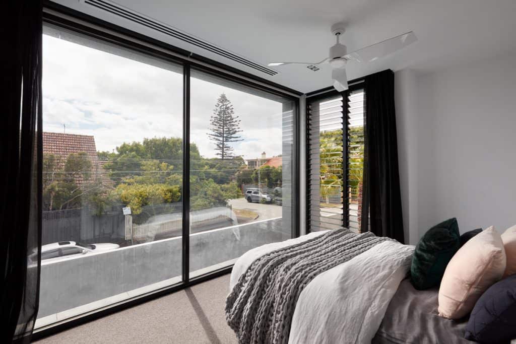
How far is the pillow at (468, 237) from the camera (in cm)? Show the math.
Endpoints: (460, 245), (482, 228)
Physical size ≈ 18.6 cm
Size in the image = √((482 − 460)² + (245 − 228)²) = 28 px
Focal length ≈ 260 px
Distance from the camera = focal length × physical size / size in the image = 260 × 18.6 / 28 = 172.7 cm
